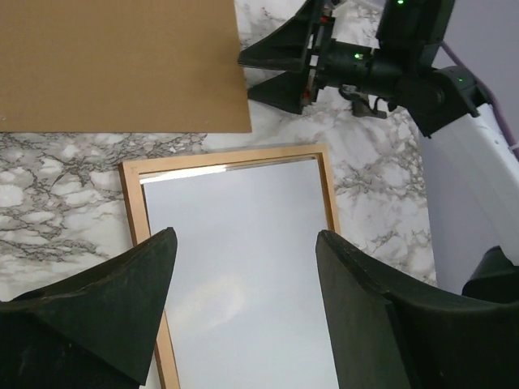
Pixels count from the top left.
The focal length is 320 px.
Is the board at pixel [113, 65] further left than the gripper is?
Yes
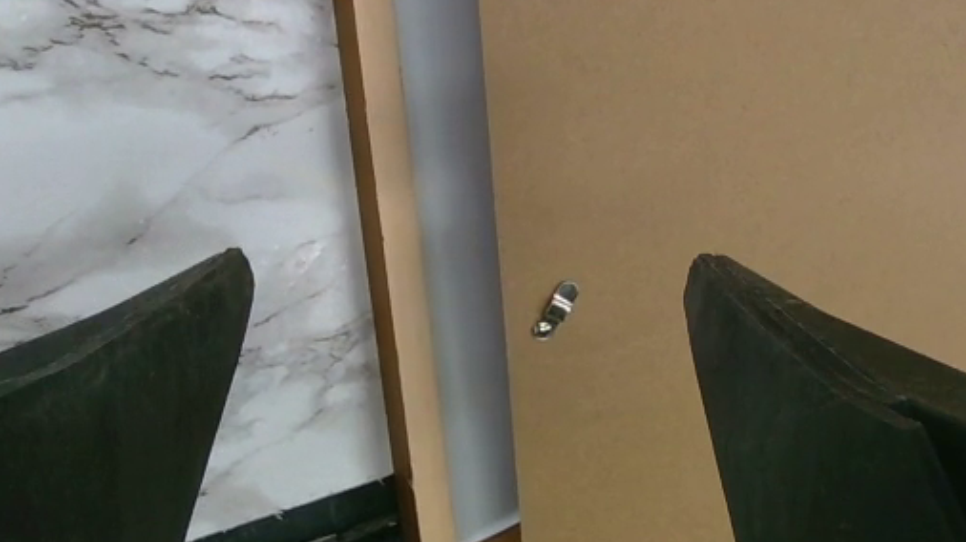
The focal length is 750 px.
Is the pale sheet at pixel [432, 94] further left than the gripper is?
Yes
